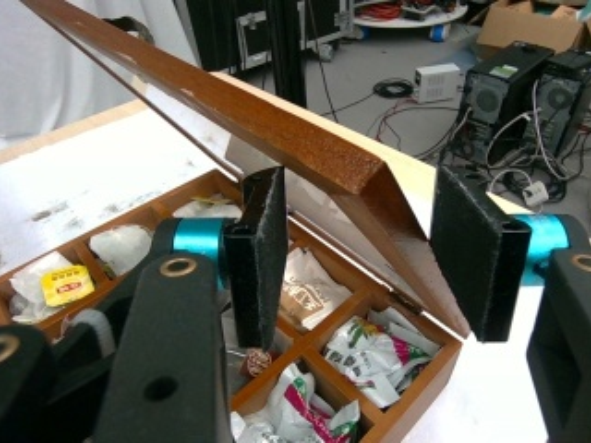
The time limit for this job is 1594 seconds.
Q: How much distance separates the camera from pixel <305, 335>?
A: 236 millimetres.
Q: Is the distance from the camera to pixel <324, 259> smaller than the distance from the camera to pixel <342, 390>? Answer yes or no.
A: No.
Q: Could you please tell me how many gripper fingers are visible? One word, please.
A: Two
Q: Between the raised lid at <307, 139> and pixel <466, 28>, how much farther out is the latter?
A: 2631 millimetres.
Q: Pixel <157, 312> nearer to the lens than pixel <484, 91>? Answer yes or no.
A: Yes.
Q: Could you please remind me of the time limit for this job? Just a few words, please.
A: 1594 seconds
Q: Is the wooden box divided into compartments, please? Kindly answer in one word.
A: Yes
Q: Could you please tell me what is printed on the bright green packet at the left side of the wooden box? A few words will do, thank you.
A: That packet is yellow, not green.
